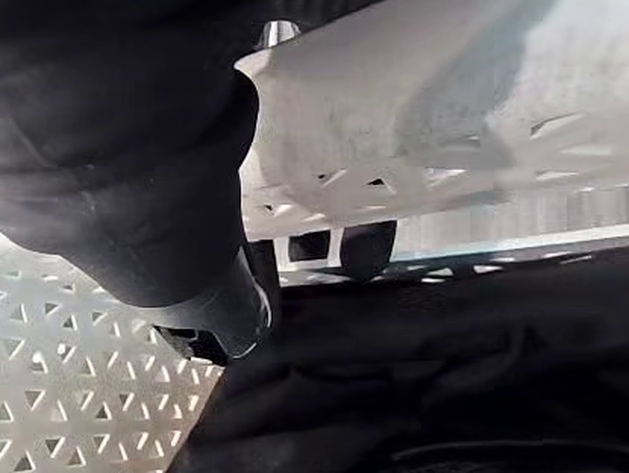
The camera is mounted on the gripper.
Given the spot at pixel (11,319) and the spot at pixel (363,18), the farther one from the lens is the spot at pixel (11,319).
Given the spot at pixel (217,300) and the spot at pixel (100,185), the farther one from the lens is the spot at pixel (217,300).
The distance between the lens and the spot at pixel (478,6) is 0.07m.
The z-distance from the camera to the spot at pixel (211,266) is 0.08m.
